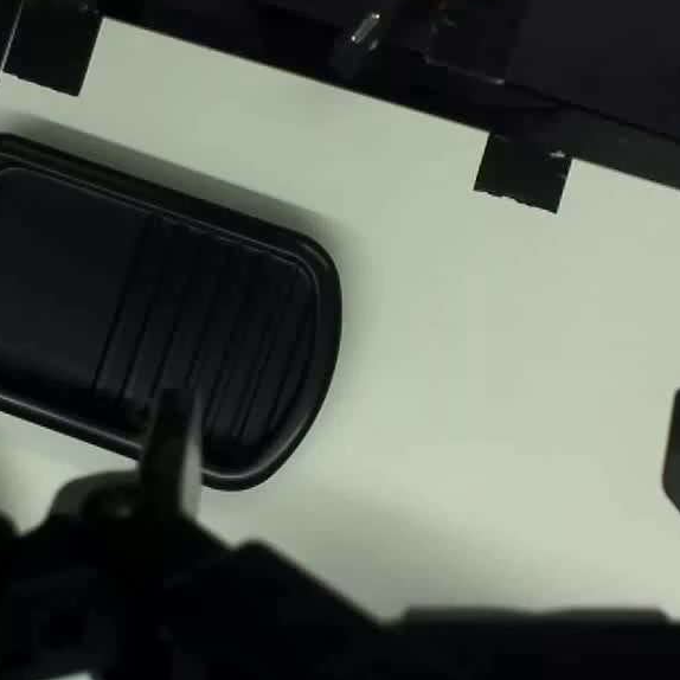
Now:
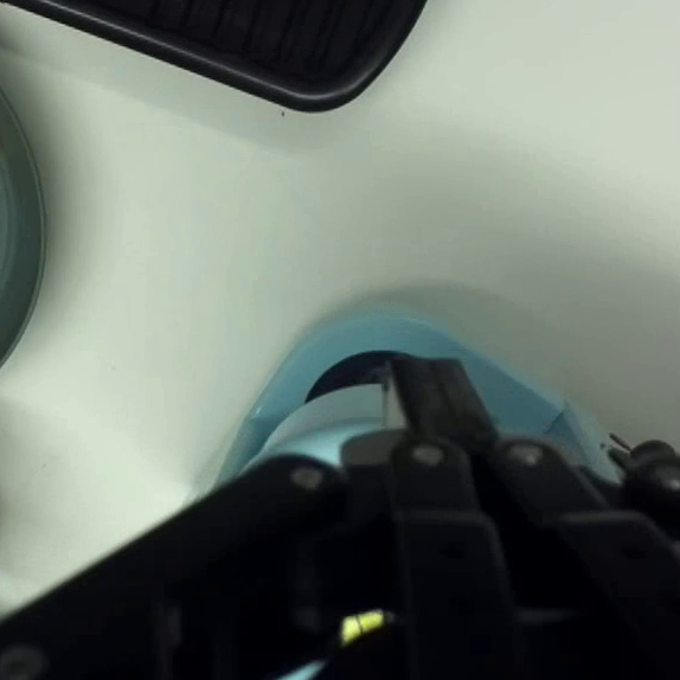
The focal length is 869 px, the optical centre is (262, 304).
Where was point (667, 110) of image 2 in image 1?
[532, 481]
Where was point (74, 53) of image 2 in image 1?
[18, 430]
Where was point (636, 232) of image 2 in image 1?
[517, 585]
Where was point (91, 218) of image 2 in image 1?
hidden
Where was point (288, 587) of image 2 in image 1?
on the gripper
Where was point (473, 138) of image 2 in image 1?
[370, 504]
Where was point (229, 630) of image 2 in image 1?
on the gripper
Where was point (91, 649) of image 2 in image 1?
on the gripper
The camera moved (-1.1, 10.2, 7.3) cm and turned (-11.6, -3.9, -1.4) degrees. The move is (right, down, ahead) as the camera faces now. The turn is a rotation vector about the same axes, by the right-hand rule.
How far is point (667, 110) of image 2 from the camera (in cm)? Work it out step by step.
Match in image 1: (532, 481)
Lens distortion: small
With the camera's turn undone = (532, 481) rotated by (11.6, 3.9, 1.4) degrees = (590, 312)
Shift in y = 312 - 110 = 202 px
Pixels from centre = 312 - 304 = 8 px
Depth = (focal length · move down - pixels from centre · move ahead) / shift = (869 · 10.2 - 8 · 7.3) / 202 = (8863.8 - 58.4) / 202 = 8805.4 / 202 = 43.6 cm
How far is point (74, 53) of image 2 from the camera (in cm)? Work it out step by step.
Match in image 1: (18, 430)
Lens distortion: small
With the camera's turn undone = (18, 430) rotated by (11.6, 3.9, 1.4) degrees = (82, 247)
Shift in y = 247 - 53 = 194 px
Pixels from centre = 247 - 304 = -57 px
Depth = (focal length · move down - pixels from centre · move ahead) / shift = (869 · 10.2 - (-57) · 7.3) / 194 = (8863.8 - (-416.1)) / 194 = 9279.9 / 194 = 47.8 cm
